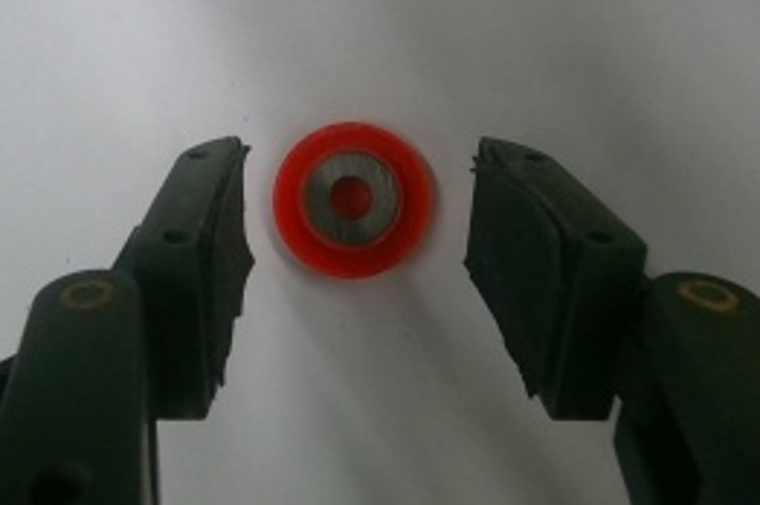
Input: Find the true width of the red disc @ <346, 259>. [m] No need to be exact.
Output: 0.03 m
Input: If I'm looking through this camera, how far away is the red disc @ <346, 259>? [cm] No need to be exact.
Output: 12 cm
